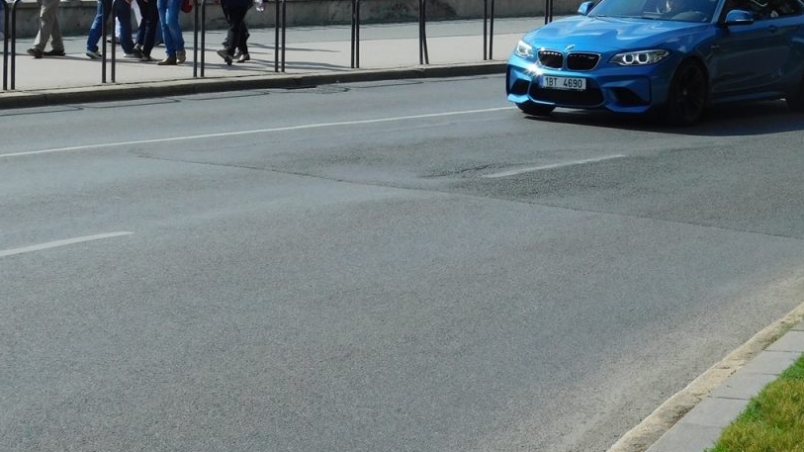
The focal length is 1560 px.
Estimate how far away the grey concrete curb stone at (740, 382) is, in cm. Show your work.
Endpoints: (710, 395), (779, 373)
Actual size ≈ 28.2 cm
Apparent size = √((779 − 710)² + (395 − 373)²) = 72 px
Depth = focal length × actual size / apparent size = 1560 × 28.2 / 72 = 611.0 cm
